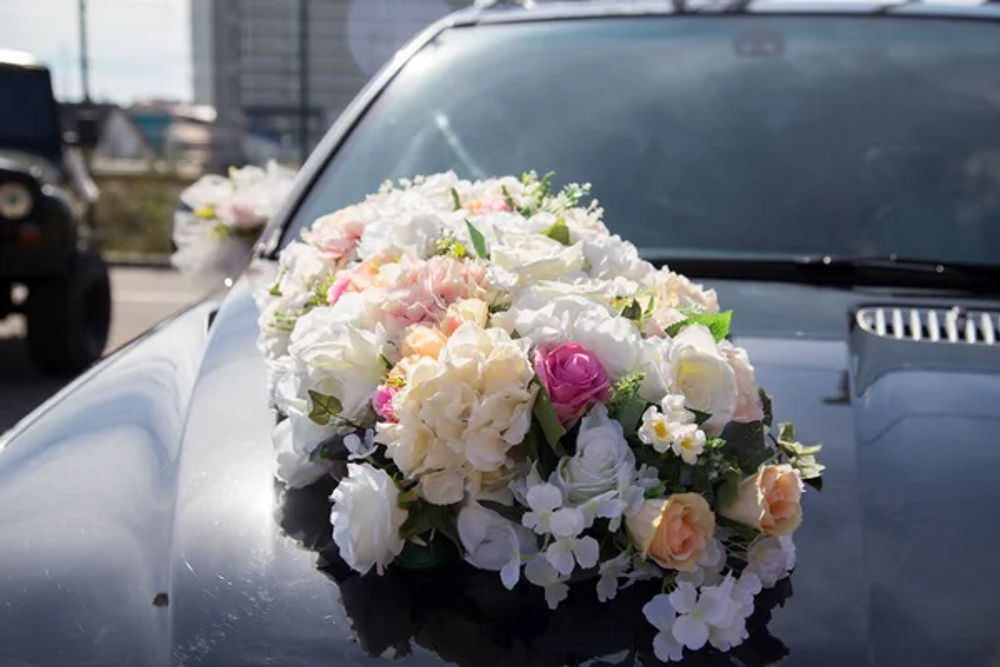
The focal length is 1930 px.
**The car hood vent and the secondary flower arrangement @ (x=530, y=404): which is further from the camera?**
car hood vent

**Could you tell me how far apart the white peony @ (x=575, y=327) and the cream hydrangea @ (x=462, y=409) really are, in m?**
0.18

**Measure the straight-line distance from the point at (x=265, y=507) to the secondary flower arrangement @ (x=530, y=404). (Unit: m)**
0.35

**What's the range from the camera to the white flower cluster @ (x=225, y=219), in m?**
3.25

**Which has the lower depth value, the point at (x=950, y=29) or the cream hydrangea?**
cream hydrangea

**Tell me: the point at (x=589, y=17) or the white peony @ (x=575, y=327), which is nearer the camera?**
white peony @ (x=575, y=327)

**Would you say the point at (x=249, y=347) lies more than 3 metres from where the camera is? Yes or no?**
no

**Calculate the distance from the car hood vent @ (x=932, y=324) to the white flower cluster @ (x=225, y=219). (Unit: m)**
1.26

